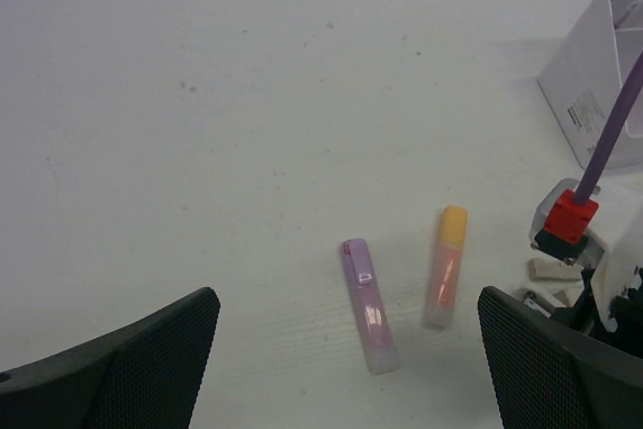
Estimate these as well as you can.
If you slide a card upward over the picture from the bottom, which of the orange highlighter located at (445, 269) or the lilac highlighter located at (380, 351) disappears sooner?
the lilac highlighter

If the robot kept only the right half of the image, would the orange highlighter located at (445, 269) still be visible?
yes

